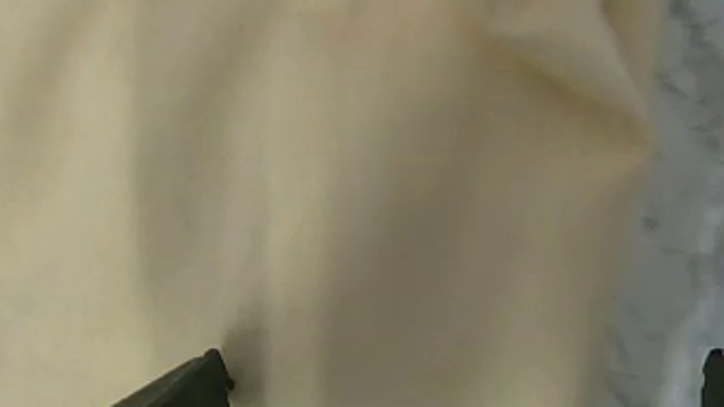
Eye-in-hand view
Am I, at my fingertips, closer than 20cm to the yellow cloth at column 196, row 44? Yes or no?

Yes.

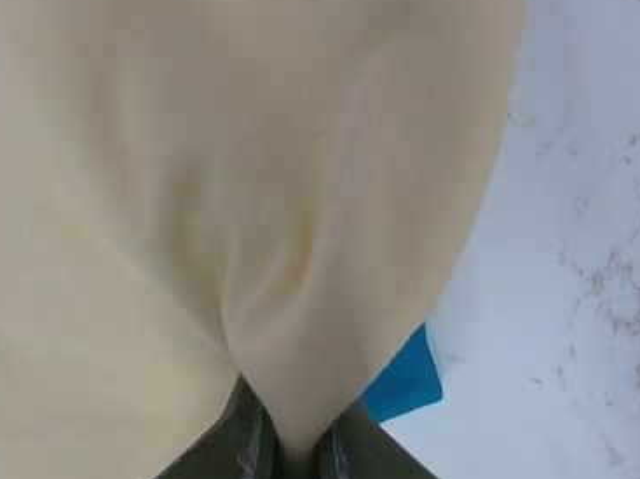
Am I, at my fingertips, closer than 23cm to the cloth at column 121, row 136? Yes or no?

Yes.

